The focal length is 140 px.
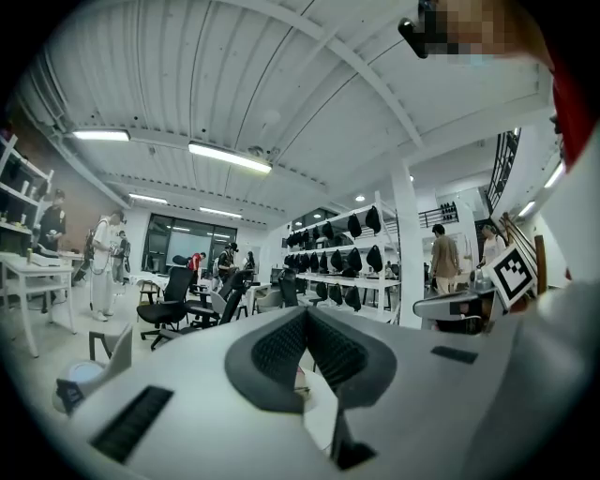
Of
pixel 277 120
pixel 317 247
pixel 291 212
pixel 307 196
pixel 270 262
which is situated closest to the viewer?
pixel 277 120

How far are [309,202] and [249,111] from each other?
2.471m

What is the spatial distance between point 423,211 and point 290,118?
7.575 m

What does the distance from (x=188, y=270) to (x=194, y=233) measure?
345.8cm

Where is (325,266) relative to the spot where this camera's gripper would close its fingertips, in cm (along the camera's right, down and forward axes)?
(31.0, 32.8, 176.4)

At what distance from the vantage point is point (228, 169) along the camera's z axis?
241.0 centimetres

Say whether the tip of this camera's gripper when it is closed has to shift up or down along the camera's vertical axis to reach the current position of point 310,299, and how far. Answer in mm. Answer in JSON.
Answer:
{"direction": "down", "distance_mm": 798}

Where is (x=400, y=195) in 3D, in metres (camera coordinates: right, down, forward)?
(1.293, -0.568, 1.600)

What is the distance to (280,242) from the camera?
5.254 metres

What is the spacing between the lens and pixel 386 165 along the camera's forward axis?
5.960 feet

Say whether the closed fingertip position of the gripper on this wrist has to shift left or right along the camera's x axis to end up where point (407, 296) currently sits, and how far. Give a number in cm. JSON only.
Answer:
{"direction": "right", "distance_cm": 122.4}

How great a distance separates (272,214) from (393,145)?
3537 mm

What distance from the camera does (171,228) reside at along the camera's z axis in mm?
3879

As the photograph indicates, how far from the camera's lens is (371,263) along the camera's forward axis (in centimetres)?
128.3

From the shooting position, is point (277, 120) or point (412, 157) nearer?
point (277, 120)

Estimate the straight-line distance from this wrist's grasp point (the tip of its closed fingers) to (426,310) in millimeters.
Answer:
194

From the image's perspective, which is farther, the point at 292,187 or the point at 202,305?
the point at 292,187

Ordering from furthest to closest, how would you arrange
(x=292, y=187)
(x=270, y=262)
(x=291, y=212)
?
(x=270, y=262)
(x=291, y=212)
(x=292, y=187)

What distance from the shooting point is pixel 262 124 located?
1507 mm

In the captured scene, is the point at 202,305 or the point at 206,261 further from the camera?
the point at 206,261

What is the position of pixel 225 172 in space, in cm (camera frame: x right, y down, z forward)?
(-154.1, -133.9, 248.6)

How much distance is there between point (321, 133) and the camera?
1652 millimetres

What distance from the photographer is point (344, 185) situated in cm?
252.6

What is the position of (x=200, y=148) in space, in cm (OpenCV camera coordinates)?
(-130.3, -115.2, 139.4)

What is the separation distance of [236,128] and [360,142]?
5.694ft

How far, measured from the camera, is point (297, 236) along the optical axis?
8.485ft

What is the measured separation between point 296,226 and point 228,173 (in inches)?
128.18
